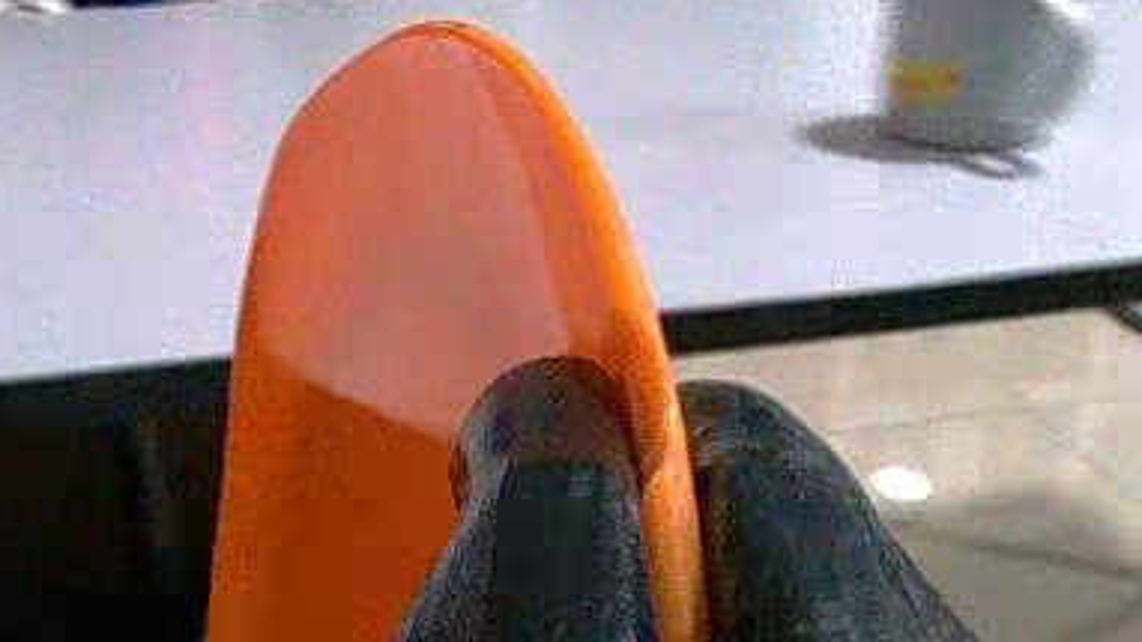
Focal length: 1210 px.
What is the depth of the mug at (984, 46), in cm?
49.5
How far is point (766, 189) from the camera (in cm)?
49.1
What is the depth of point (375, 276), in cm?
15.7
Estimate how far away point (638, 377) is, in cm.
8.5
